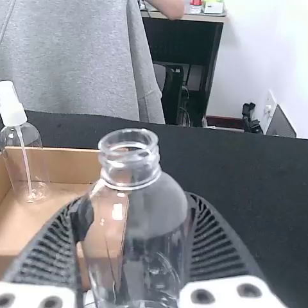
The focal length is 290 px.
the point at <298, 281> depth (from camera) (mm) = 276
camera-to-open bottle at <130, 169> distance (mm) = 97
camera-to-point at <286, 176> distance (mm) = 395
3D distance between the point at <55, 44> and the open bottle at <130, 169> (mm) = 549
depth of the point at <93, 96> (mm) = 630
